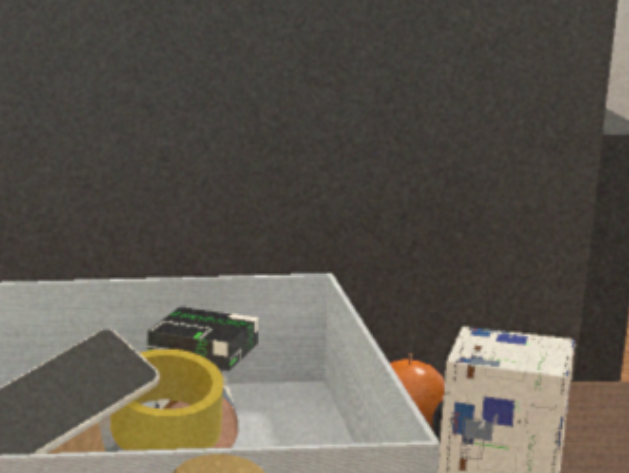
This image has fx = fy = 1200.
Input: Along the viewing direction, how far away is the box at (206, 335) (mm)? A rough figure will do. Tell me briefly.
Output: Around 1101 mm.
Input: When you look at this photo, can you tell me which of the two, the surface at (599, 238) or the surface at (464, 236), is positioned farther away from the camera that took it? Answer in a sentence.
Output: It's the surface at (599, 238).
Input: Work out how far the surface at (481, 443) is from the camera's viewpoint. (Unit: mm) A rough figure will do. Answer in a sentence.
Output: I'd say 793 mm.
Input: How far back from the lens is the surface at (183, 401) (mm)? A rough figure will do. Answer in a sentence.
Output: It's 1033 mm away.
